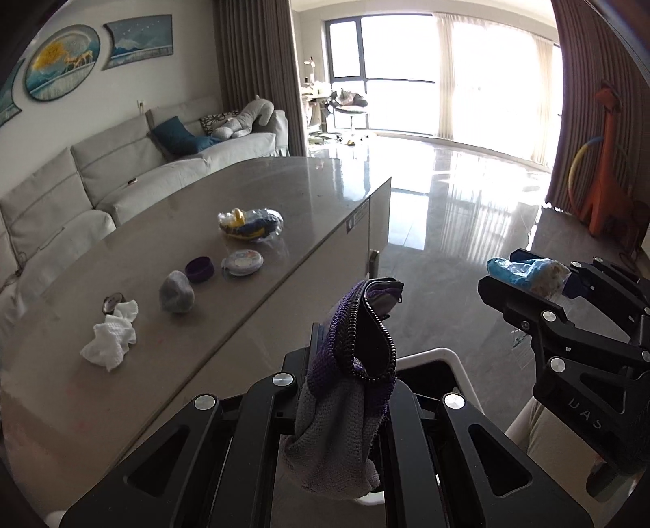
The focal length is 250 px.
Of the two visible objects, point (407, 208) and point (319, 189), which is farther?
point (407, 208)

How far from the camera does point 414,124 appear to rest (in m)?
3.259

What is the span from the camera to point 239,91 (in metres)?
2.061

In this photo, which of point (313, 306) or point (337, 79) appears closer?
point (313, 306)

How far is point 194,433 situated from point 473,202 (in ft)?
6.247

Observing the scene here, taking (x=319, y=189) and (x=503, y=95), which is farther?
(x=503, y=95)

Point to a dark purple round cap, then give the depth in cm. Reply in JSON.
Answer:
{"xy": [199, 269], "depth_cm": 36.1}

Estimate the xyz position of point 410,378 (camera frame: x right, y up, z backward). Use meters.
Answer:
(0.136, -0.170, -0.360)

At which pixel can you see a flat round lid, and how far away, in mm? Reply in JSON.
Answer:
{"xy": [243, 262], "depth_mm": 345}

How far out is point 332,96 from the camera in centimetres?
294.5

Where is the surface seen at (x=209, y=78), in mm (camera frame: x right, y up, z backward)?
(-1285, 2137, -1906)

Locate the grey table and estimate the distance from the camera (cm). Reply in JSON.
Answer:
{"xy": [284, 191], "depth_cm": 59.9}

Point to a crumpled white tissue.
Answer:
[112, 341]

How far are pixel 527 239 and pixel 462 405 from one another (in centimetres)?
157.7

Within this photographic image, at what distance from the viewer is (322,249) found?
41.9 centimetres

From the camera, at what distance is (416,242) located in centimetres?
113.3

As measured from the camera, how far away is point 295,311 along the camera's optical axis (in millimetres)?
395

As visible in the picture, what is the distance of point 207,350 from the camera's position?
0.818ft

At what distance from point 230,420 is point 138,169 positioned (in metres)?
2.099

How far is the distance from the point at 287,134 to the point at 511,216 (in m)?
1.988

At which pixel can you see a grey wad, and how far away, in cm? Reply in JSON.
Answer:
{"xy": [177, 293], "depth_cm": 27.6}

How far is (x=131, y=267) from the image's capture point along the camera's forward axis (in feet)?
1.314
